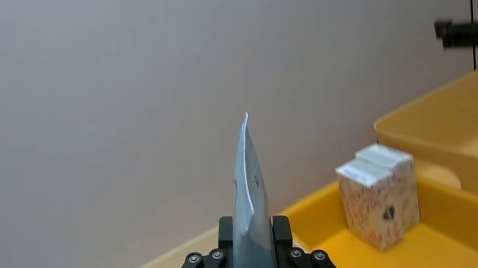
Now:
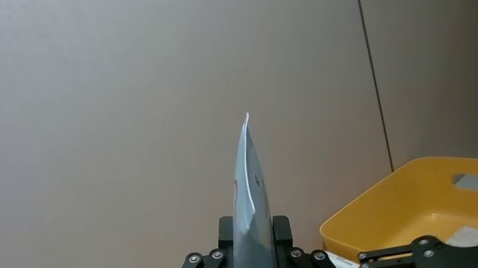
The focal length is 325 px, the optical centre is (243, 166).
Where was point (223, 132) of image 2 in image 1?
[272, 5]
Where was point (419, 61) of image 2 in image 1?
out of view
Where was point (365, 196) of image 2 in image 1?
[435, 95]
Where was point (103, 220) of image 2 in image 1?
[149, 88]
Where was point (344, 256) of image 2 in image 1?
[398, 150]
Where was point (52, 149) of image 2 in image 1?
[100, 12]
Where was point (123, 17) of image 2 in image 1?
out of view
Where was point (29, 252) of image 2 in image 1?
[86, 111]
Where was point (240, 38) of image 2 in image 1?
out of view
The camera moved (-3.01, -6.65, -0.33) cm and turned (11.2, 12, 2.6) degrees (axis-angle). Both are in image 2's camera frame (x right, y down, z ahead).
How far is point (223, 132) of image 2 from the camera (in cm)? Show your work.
In image 1: (272, 5)
Lens distortion: small
With the camera's turn undone = (272, 5) rotated by (-11.2, -12, -2.6) degrees = (198, 78)
Parallax in y = 78 - 132 = -54 px
Pixels from centre = 78 - 166 = -88 px
Depth = (focal length * move down - pixels from centre * move ahead) / parallax = (325 * (-6.65) - (-88) * (-0.33)) / (-54) = (-2161.25 - 29.04) / (-54) = -2190.29 / (-54) = 40.6 cm
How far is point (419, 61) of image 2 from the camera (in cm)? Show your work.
In image 1: out of view, so can't triangulate
Depth ≈ 59.7 cm
